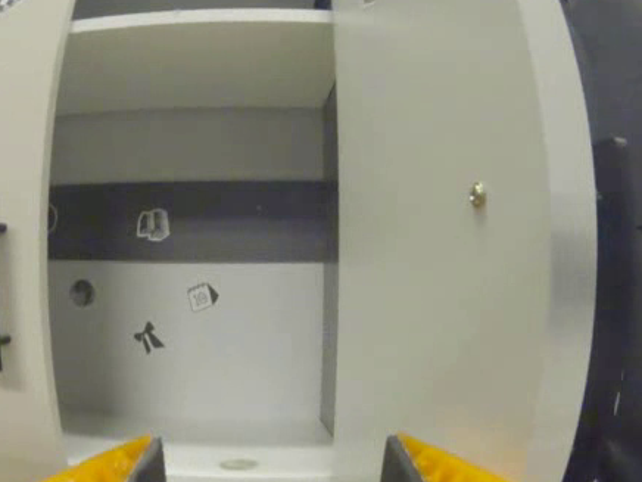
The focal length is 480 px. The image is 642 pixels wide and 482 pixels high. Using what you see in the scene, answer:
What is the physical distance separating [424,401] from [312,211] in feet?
1.497

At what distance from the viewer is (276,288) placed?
60.6 centimetres

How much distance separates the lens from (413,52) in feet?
0.606

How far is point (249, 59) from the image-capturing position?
1.455ft

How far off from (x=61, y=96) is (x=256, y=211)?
305 millimetres

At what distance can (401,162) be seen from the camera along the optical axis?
21.0cm

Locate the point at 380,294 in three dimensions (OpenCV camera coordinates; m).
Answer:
(0.032, 0.032, 0.248)

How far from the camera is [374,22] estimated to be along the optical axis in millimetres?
242

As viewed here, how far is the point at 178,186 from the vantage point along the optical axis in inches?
23.30

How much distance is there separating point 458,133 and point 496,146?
28 mm

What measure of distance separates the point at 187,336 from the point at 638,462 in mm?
1038

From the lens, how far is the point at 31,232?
31.1 centimetres

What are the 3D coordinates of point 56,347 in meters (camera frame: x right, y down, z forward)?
(-0.371, 0.169, 0.575)

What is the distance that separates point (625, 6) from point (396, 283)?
1.128 metres

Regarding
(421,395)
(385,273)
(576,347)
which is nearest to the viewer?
(576,347)

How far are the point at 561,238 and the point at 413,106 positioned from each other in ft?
0.375

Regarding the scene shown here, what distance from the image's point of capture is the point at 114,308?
1.922 feet

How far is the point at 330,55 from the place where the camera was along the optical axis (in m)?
0.438

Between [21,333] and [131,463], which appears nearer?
[131,463]

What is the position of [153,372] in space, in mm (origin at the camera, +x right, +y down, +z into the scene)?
(-225, 203, 591)

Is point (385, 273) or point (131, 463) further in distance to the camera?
point (385, 273)

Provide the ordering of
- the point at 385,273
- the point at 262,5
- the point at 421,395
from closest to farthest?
the point at 421,395, the point at 385,273, the point at 262,5
